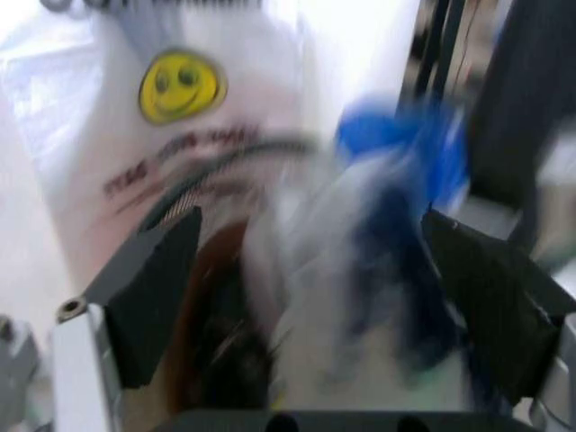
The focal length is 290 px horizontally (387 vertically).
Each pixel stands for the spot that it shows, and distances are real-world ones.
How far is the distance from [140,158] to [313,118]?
31.4 centimetres

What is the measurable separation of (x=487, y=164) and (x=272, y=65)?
55.8 centimetres

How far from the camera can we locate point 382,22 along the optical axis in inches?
21.52

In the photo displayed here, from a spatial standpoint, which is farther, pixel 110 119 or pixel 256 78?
pixel 256 78

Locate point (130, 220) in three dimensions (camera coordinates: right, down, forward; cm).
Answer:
(-18.1, 0.1, 33.8)

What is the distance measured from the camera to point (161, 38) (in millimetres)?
325

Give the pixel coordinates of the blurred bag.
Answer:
[379,234]

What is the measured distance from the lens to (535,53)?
0.54 meters

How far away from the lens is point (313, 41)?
1.547 feet

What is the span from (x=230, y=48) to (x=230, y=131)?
8.2cm

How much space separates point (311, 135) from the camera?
1.819ft

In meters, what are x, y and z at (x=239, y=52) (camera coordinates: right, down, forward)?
(-0.058, -0.154, 0.361)

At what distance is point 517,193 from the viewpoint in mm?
636

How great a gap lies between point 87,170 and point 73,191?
19 millimetres

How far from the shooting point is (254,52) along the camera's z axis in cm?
36.6

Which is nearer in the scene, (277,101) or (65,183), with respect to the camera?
(65,183)

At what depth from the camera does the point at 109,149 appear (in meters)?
0.29
